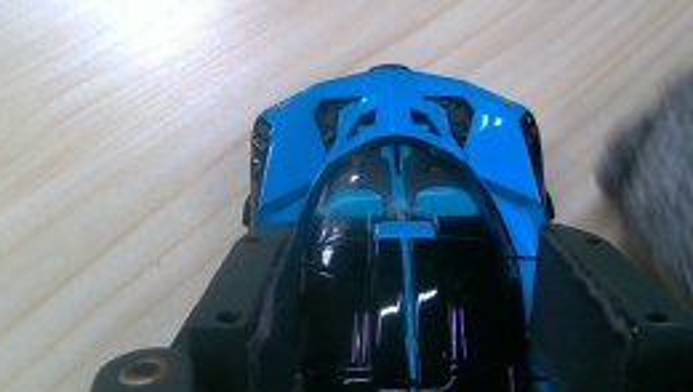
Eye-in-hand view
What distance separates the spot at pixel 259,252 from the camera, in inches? Around 3.5 inches.
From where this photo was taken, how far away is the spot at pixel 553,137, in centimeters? Around 16.3 centimeters.
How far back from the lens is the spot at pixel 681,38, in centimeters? Around 18.3 centimeters.
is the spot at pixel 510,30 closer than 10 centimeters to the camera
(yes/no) No.
